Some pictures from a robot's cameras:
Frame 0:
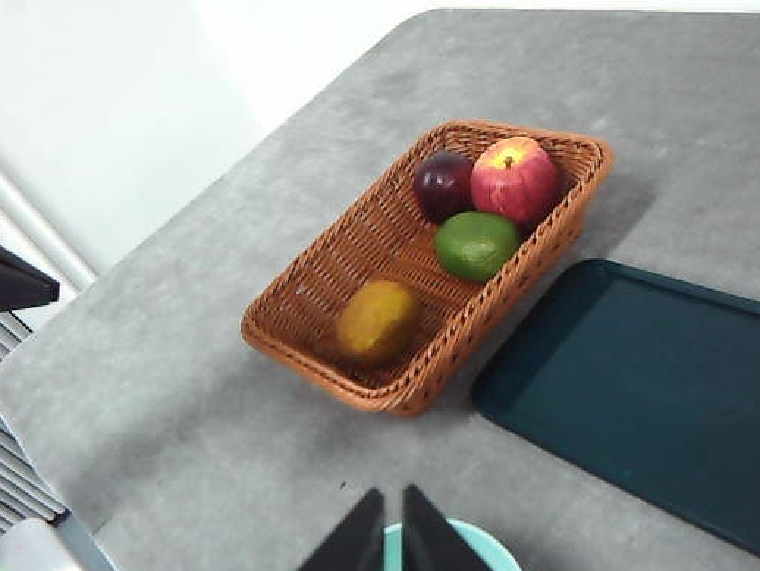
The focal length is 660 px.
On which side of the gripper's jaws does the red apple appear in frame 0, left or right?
right
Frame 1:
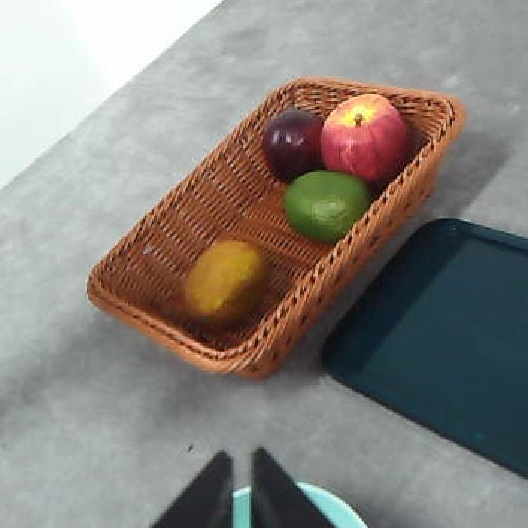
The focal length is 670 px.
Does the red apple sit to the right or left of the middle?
right
